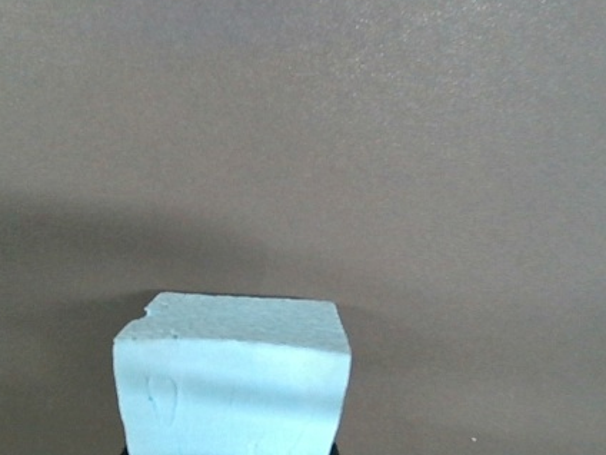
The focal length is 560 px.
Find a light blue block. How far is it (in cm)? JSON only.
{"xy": [230, 382], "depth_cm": 13.3}
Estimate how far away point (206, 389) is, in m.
0.134
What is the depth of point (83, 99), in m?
0.186
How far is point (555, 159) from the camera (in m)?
0.198
